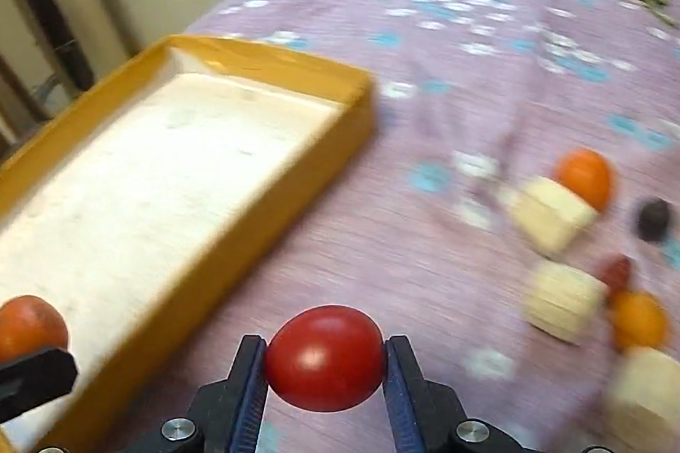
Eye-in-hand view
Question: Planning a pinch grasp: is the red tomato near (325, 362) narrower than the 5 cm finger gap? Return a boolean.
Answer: True

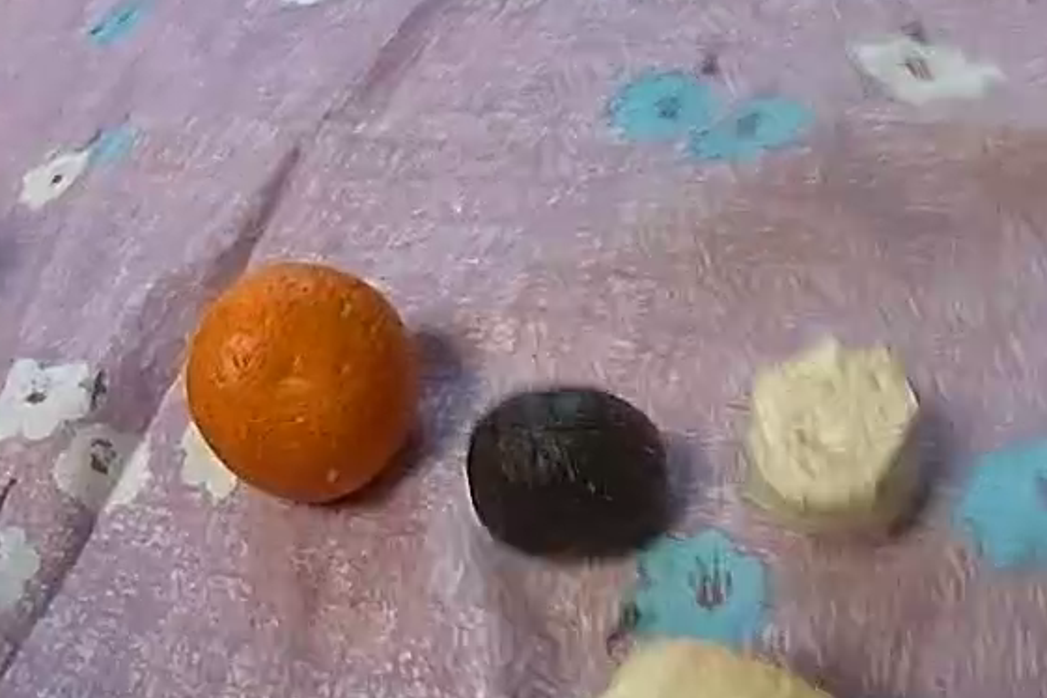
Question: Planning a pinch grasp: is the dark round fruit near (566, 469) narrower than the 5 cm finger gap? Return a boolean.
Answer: True

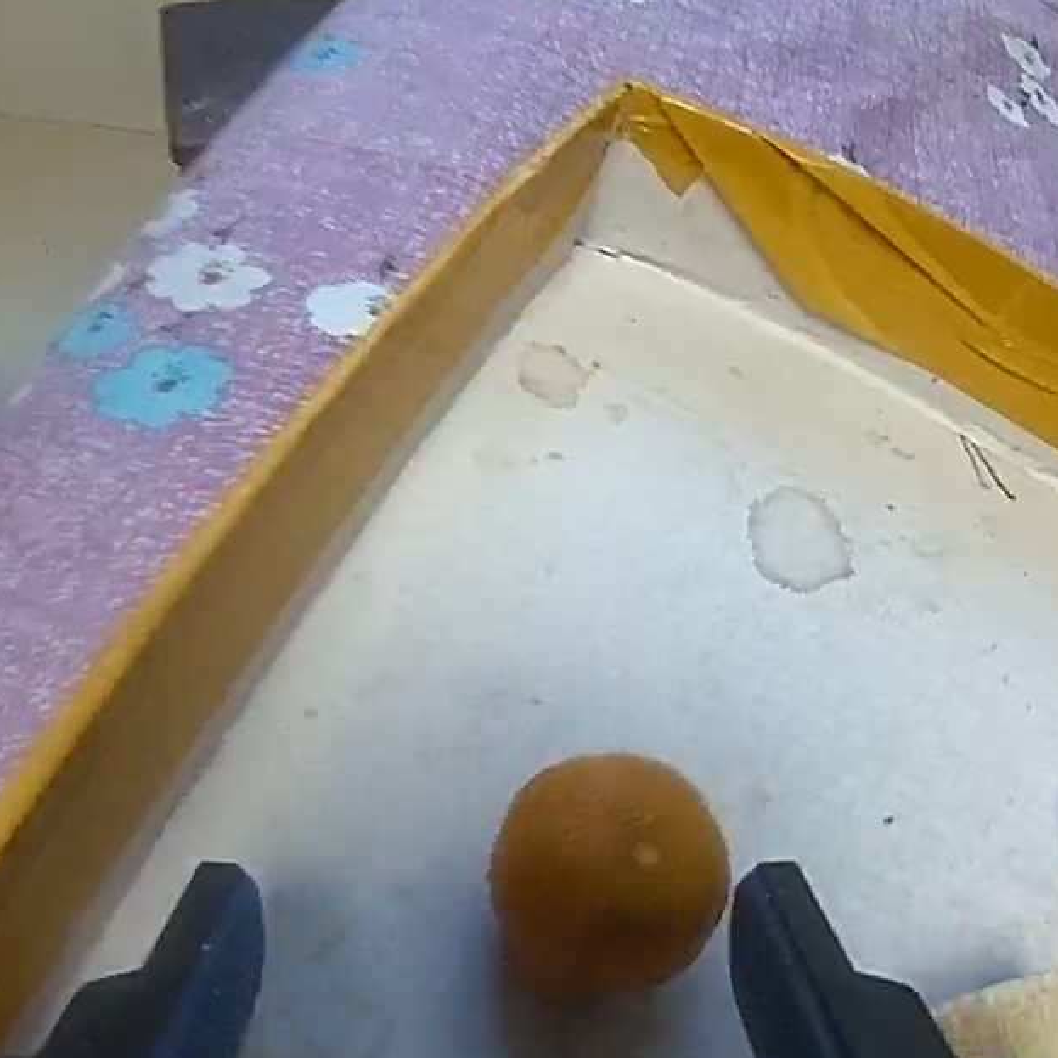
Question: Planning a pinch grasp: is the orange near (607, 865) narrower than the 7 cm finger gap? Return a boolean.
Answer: True

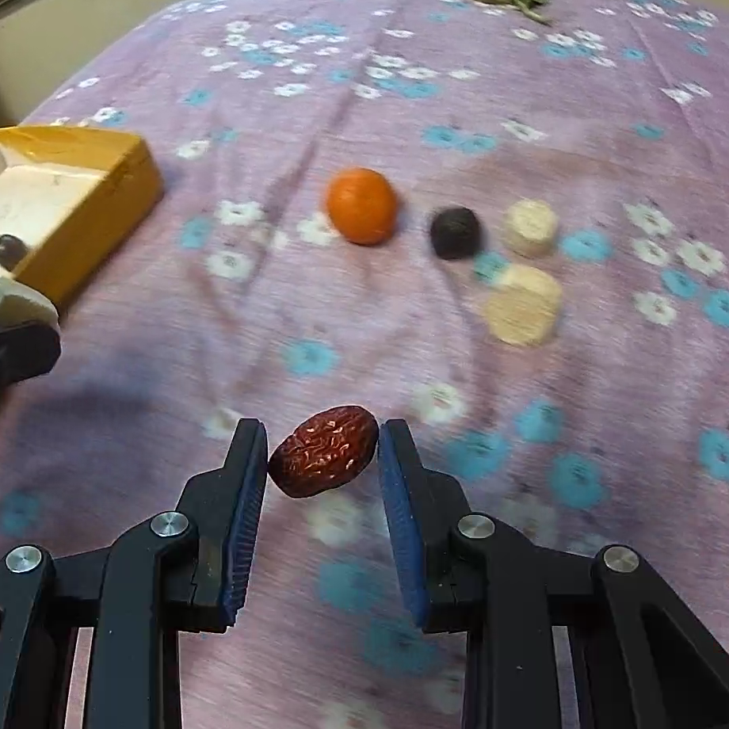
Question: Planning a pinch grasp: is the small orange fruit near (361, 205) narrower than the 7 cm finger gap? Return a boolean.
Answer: True

